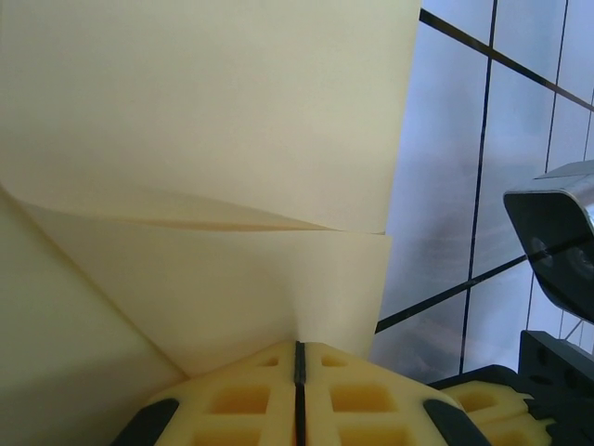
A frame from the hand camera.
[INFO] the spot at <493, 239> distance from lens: 18.1 cm
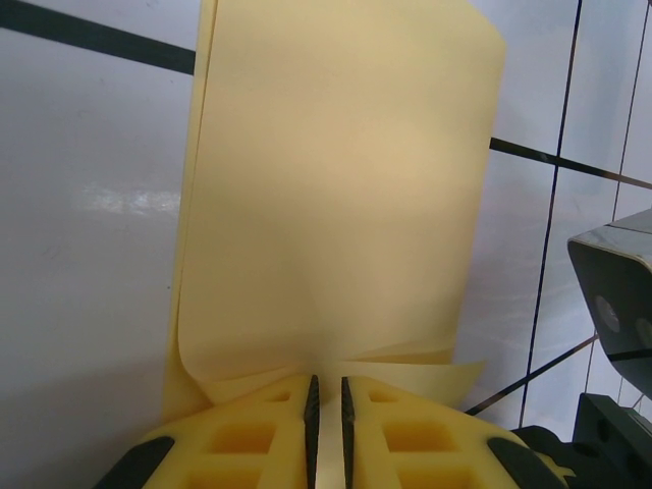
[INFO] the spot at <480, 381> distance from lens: 15.4 cm
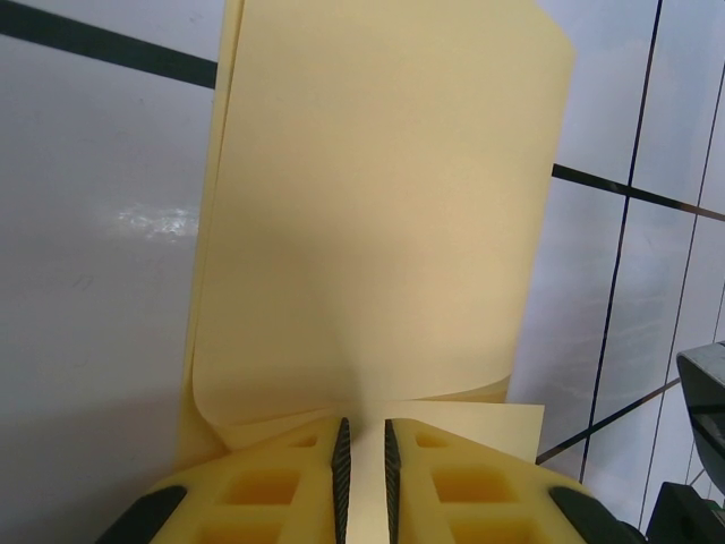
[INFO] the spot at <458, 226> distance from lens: 10.9 cm
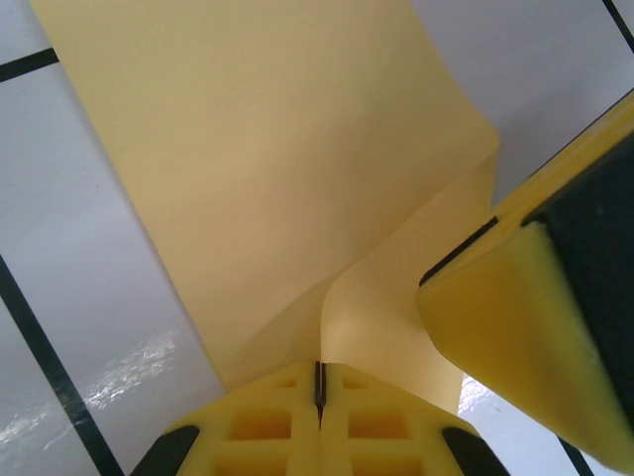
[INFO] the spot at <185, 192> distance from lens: 9.6 cm
